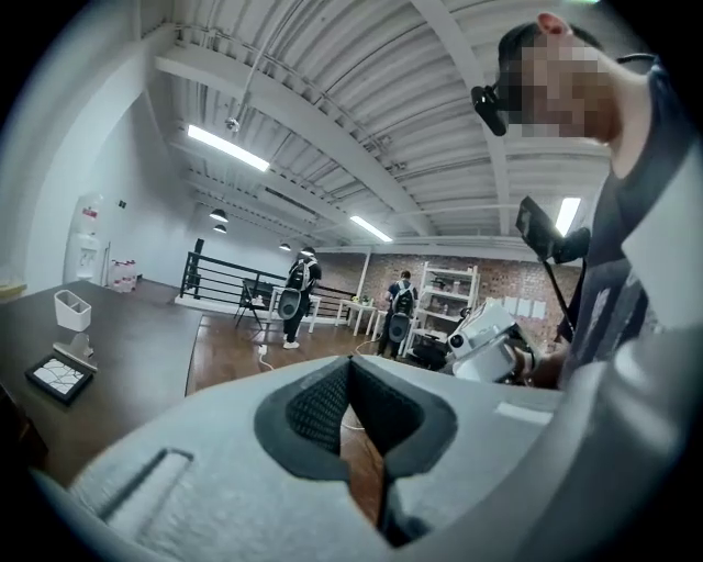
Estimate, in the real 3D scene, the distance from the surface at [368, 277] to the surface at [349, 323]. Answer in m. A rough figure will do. 1.45m
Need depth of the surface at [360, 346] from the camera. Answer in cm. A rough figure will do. 315cm
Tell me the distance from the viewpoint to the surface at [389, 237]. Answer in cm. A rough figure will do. 342cm
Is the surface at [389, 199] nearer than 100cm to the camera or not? nope
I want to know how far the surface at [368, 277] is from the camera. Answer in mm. 4856mm
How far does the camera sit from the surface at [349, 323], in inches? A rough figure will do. 184in
